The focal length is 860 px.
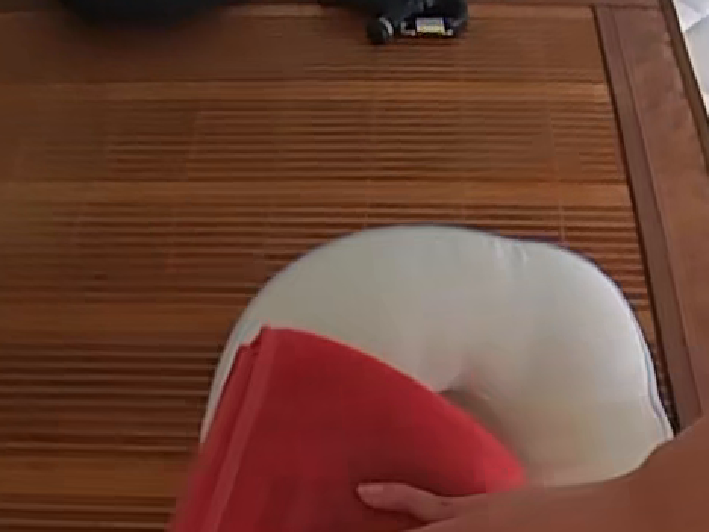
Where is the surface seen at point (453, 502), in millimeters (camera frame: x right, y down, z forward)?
(47, 111, 400)

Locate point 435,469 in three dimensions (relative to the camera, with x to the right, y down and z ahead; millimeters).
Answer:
(39, 97, 407)

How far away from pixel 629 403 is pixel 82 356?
369 millimetres

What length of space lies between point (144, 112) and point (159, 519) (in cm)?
38.1

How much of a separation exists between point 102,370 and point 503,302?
286 mm

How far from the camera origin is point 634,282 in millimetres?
622

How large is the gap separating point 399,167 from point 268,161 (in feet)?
0.357

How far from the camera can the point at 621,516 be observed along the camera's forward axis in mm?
337

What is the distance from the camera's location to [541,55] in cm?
78.9

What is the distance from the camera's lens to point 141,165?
0.726 meters

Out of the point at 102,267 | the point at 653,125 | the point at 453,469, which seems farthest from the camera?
the point at 653,125

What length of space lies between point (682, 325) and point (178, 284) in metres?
0.363

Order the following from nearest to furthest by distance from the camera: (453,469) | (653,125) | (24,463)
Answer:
(453,469) < (24,463) < (653,125)

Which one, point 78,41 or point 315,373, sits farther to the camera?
point 78,41

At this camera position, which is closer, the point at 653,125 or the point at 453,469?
the point at 453,469

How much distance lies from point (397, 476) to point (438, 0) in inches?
21.84

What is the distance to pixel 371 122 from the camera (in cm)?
74.7

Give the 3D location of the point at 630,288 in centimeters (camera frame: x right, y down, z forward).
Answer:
(19.9, 1.7, 61.9)

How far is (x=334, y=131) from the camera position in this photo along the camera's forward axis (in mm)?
743

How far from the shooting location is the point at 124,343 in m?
0.613

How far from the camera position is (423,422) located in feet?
1.363

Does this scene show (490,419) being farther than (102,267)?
No

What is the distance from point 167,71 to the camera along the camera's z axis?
2.631ft
